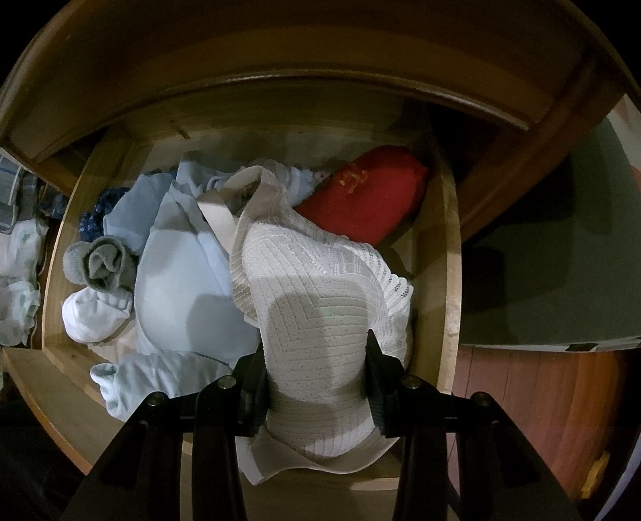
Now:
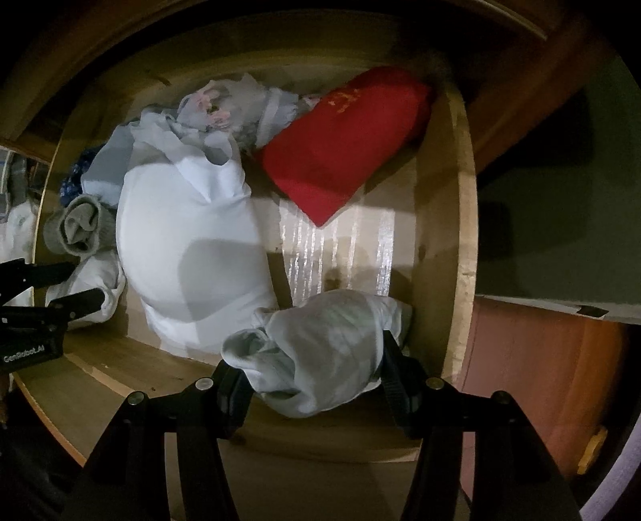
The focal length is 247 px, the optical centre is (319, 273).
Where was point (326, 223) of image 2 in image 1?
moved
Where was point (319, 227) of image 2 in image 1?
moved
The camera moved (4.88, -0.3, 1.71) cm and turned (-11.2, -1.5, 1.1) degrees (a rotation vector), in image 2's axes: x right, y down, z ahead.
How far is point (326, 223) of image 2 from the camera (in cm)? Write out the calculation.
Match in image 1: it moved, so can't triangulate
Estimated depth ~ 17.0 cm
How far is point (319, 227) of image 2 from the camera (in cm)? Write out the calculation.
Match in image 1: it moved, so can't triangulate
Estimated depth ~ 16.7 cm
